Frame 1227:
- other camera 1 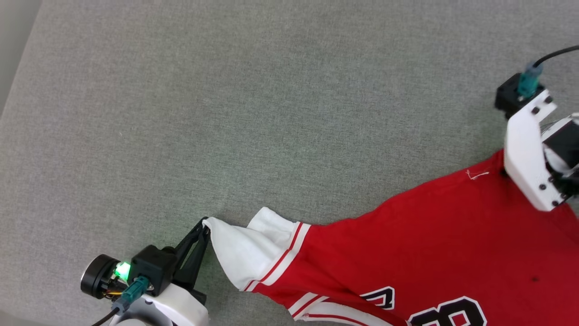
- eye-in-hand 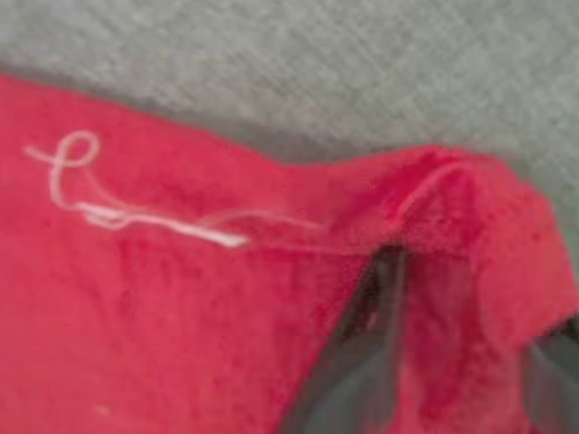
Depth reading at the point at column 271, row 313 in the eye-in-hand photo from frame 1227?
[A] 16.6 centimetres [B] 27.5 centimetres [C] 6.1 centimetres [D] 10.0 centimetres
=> [D]
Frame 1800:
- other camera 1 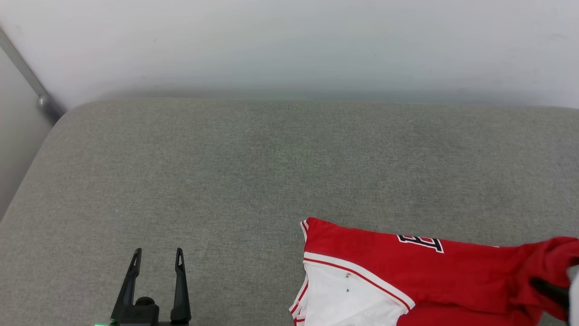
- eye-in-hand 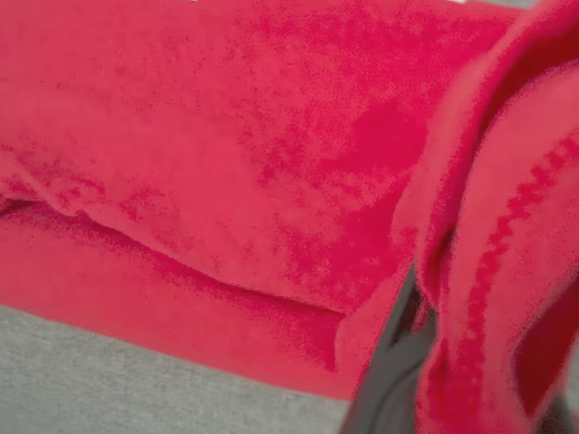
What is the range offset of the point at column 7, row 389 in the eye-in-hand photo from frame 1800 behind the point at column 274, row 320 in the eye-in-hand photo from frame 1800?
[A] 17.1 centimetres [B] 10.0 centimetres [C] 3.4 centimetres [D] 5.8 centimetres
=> [D]
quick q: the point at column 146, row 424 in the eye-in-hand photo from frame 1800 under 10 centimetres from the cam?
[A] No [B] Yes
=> [A]
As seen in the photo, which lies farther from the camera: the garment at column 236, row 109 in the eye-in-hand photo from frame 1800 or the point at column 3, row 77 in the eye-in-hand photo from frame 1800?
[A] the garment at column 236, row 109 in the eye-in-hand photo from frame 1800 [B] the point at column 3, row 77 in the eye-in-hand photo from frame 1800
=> [B]
